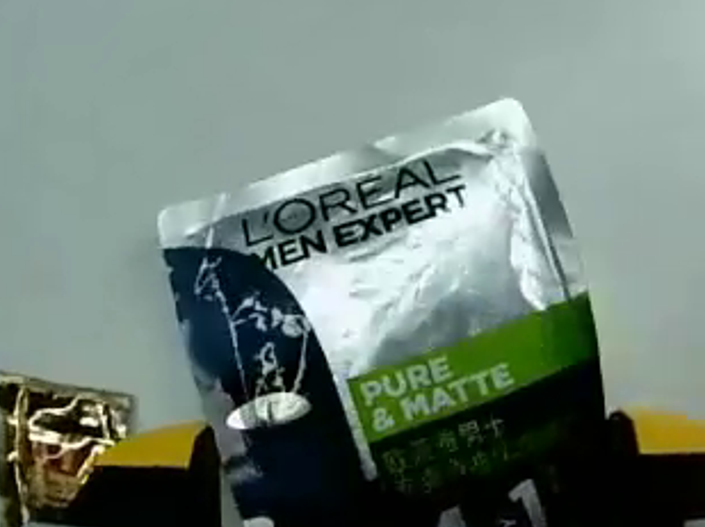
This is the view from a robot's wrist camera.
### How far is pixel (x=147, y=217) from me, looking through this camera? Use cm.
approximately 15.0 cm

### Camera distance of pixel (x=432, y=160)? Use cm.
approximately 10.5 cm

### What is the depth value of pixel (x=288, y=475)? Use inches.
approximately 3.9 in

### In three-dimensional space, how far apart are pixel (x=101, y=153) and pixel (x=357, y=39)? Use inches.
approximately 4.1 in

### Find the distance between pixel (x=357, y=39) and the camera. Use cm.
approximately 15.8 cm

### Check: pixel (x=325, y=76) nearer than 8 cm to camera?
no

